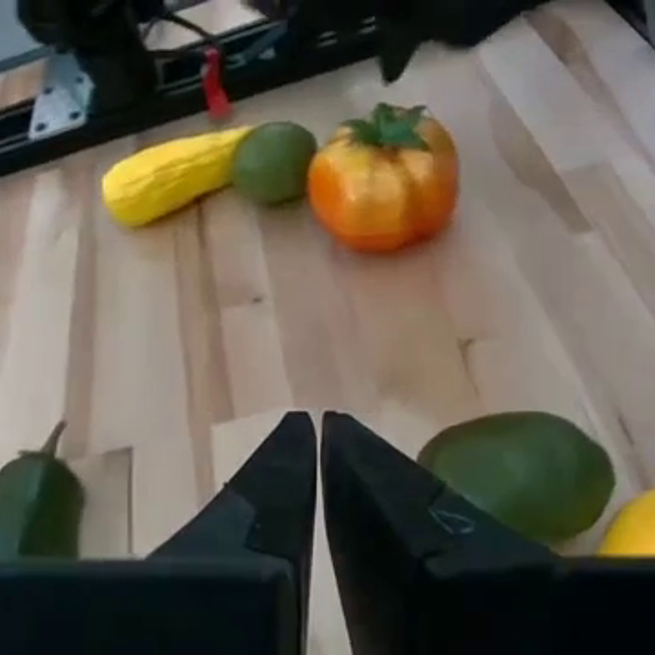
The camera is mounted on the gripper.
Question: What is the true 3D distance from the yellow corn cob at <179, 170> to the tomato at <386, 170>?
(1) 5.8 in
(2) 11.6 in
(3) 2.9 in
(4) 1.5 in
Answer: 1

